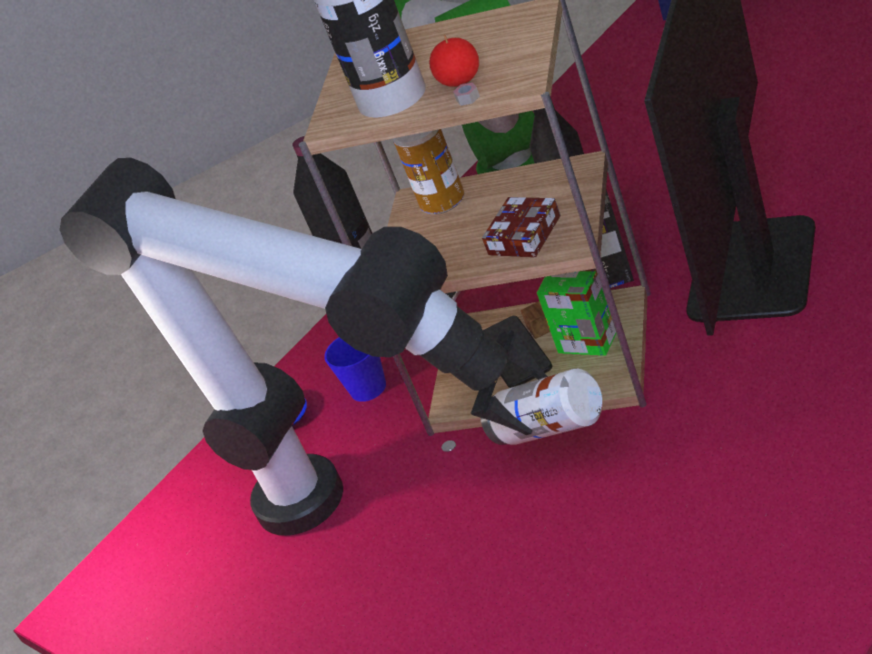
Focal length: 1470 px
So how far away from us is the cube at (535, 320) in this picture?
The cube at (535, 320) appears at a camera distance of 213 cm.

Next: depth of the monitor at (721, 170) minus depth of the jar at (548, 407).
With the jar at (548, 407) set to zero depth, the monitor at (721, 170) sits at 32 cm.

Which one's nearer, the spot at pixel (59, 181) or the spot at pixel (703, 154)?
From the camera's viewpoint, the closer of the spot at pixel (59, 181) and the spot at pixel (703, 154) is the spot at pixel (703, 154).

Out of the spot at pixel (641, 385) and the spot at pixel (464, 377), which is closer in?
In this photo, of the spot at pixel (641, 385) and the spot at pixel (464, 377), the one closer to the camera is the spot at pixel (464, 377).

